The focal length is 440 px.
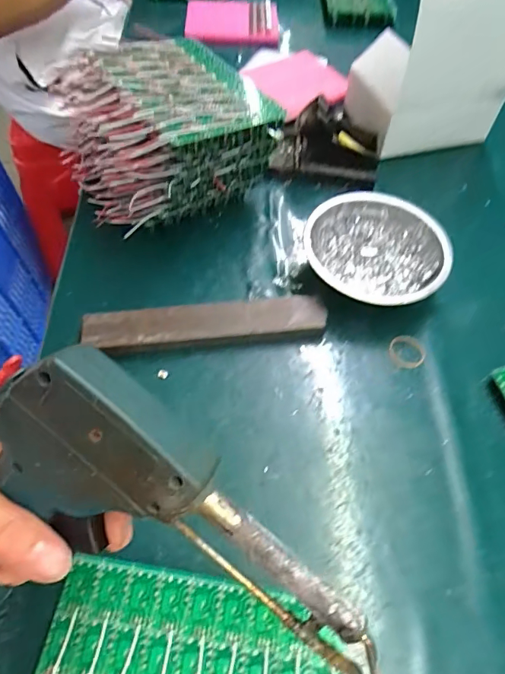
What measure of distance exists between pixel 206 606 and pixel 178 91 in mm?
396

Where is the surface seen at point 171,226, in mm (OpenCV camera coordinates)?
(-81, -111, 436)

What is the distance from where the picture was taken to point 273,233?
0.438m

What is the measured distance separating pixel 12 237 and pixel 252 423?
3.273ft

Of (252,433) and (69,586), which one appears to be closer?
(69,586)

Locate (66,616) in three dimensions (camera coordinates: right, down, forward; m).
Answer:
(-0.108, 0.162, 0.253)

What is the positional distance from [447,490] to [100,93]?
42.1 cm

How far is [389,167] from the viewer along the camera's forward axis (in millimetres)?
473

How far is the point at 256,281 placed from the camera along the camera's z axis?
1.326 ft

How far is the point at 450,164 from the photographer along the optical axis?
48.7 cm

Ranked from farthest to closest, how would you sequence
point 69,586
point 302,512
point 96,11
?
point 96,11
point 302,512
point 69,586

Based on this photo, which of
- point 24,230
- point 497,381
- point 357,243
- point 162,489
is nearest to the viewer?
point 162,489

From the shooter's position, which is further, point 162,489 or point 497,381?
point 497,381

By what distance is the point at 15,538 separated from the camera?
0.572 feet

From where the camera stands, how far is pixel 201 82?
39.1cm

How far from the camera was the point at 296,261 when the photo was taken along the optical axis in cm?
41.4

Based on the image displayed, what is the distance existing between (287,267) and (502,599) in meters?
0.297

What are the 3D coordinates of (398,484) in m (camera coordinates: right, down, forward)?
(0.105, 0.106, 0.311)

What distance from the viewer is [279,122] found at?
0.383m

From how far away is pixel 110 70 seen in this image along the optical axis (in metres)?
0.386

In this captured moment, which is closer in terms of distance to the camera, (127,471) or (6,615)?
(127,471)

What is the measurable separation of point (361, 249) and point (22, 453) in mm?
338
